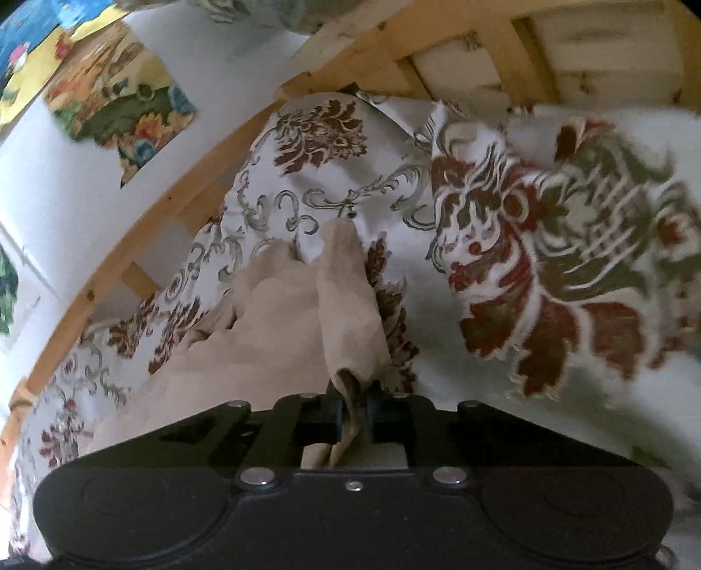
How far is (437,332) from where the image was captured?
18.8cm

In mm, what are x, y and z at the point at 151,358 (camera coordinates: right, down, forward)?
(-337, 92, 461)

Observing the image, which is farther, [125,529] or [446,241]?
[446,241]

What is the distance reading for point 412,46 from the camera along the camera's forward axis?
0.981 feet

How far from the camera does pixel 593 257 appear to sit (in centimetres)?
10.4

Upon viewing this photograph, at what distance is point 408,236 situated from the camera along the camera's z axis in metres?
0.233

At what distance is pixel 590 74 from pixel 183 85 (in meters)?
0.762

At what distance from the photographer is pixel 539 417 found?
11.5 cm

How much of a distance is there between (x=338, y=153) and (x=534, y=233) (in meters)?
0.340

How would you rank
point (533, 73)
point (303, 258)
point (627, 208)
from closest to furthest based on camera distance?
point (627, 208) → point (533, 73) → point (303, 258)

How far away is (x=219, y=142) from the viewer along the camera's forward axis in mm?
588

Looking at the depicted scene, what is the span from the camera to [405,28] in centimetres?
27.9

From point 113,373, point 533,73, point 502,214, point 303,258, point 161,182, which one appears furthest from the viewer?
point 161,182

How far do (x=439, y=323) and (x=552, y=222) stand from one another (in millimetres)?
90

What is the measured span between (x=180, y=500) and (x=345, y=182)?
379mm

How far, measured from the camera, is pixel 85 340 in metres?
0.556

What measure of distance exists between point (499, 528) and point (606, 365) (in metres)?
0.085

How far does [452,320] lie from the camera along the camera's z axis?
18.1 centimetres

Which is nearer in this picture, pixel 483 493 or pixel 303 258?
pixel 483 493

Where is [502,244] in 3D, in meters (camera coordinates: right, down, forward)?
(0.072, -0.028, 0.148)

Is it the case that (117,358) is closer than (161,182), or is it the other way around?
(117,358)

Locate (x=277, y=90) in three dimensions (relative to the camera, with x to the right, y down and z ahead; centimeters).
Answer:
(-16.9, -46.3, 59.2)

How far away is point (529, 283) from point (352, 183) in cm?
29.1
